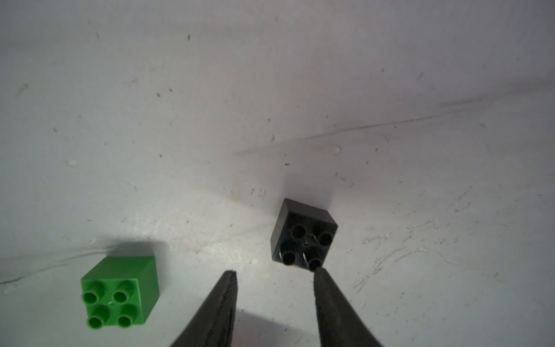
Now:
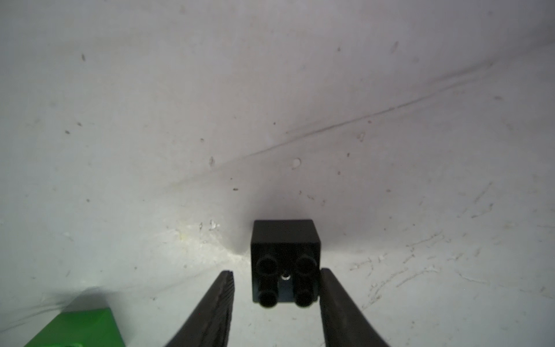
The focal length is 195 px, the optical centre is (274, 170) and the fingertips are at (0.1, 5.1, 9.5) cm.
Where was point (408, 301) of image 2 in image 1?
[401, 274]
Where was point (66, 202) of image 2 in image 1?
[141, 155]
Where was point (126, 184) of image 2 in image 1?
[198, 146]
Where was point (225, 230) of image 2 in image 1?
[271, 197]
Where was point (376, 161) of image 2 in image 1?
[395, 158]
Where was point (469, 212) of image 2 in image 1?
[453, 207]
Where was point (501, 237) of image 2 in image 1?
[473, 229]
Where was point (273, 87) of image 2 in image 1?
[331, 89]
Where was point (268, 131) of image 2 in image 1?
[320, 121]
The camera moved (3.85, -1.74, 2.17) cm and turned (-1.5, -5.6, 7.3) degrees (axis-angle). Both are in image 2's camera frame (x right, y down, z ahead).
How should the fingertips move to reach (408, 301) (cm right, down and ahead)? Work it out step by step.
Match in image 1: (401, 274)
Lens distortion: small
Corrected for the turn = (401, 274) rotated by (1.5, 5.6, -7.3) degrees = (441, 256)
Shift in y = 256 - 301 = -45 px
Pixels from centre = 256 - 170 = 86 px
Depth = (focal length * move down - pixels from centre * move ahead) / shift = (195 * (-1.74) - 86 * 2.17) / (-45) = (-339.3 - 186.62) / (-45) = -525.92 / (-45) = 11.7 cm
Right of the camera ~ 8.1 cm
Down from the camera ~ 7.4 cm
Offset = (right, down, depth) - fingertips = (8.1, 7.4, 11.7) - (0.1, 5.1, 9.5) = (8.0, 2.3, 2.2) cm
Between the fingers? no
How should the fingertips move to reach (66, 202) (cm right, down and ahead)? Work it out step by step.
Match in image 1: (141, 155)
Lens distortion: small
Corrected for the turn = (141, 155) rotated by (1.5, 5.6, -7.3) degrees = (166, 166)
Shift in x = 166 - 66 = 100 px
Pixels from centre = 166 - 274 = -108 px
Depth = (focal length * move right - pixels from centre * move ahead) / shift = (195 * 3.85 - (-108) * 2.17) / 100 = (750.75 - (-234.36)) / 100 = 985.11 / 100 = 9.9 cm
Right of the camera = (x - centre x) * depth / focal length = (66 - 274) * 9.9 / 195 = -10.6 cm
Down from the camera = (y - centre y) * depth / focal length = (202 - 170) * 9.9 / 195 = 1.6 cm
Offset = (right, down, depth) - fingertips = (-10.6, 1.6, 9.9) - (0.1, 5.1, 9.5) = (-10.7, -3.5, 0.4) cm
Between the fingers? no
